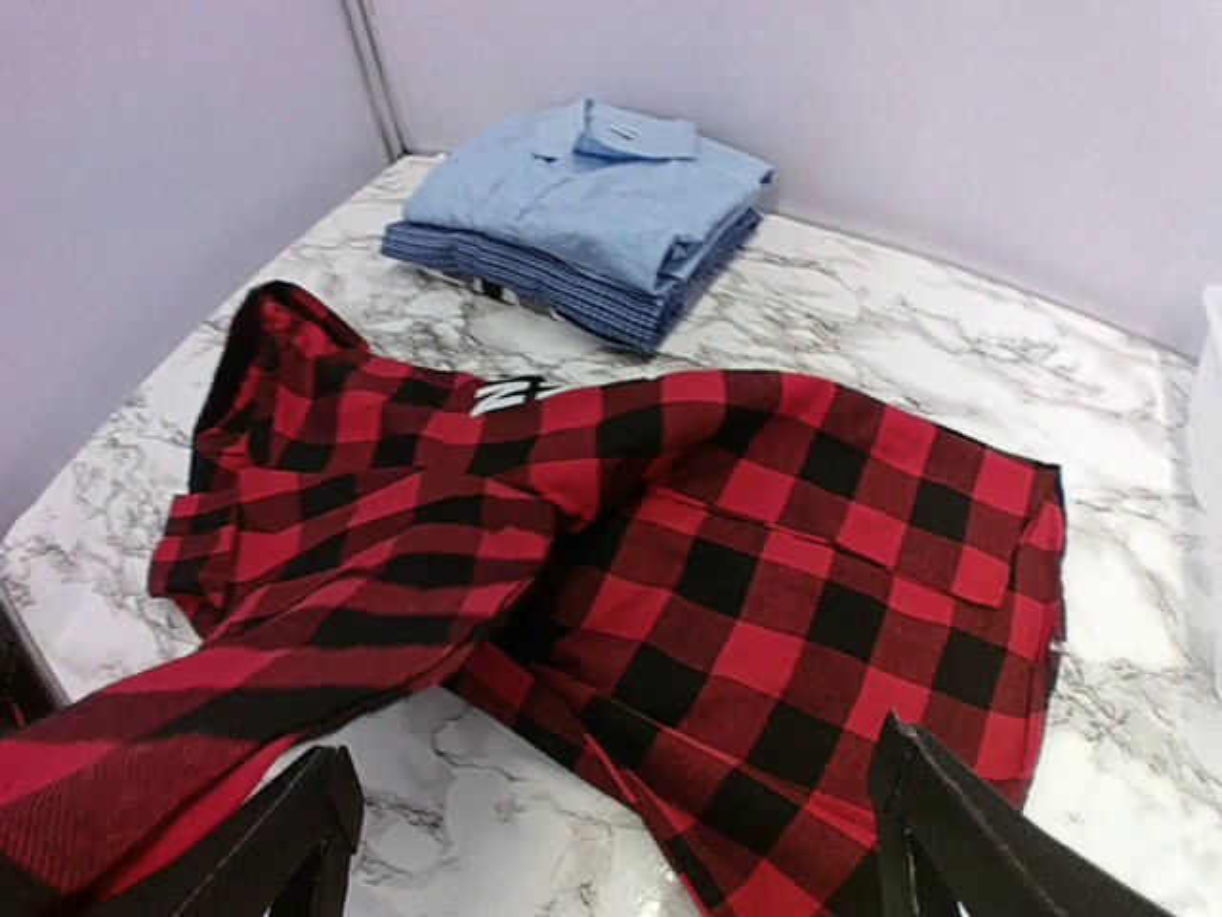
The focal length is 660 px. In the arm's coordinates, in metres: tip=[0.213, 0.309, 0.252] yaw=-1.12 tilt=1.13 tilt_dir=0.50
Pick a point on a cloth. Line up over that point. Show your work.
Cloth: at (690, 577)
Going straight down, the gripper lands at: (657, 862)
Offset right in the picture: about 0.028 m
Offset up in the picture: about 0.161 m
Picture right, in the arm's axes = (cos(yaw), sin(yaw)) = (cos(-1.12), sin(-1.12)) = (0.436, -0.900)
Picture up, in the arm's axes = (-sin(yaw), cos(yaw)) = (0.900, 0.436)
Move = offset right * picture right + offset up * picture up = 0.028 * (0.436, -0.900) + 0.161 * (0.900, 0.436) = (0.157, 0.045) m
Goal = tip + move = (0.213, 0.309) + (0.157, 0.045) = (0.370, 0.354) m
Length of the move = sqrt(0.157^2 + 0.045^2) = 0.163 m
Already lined up (within 0.02 m)? 0.163 >= 0.02, so no
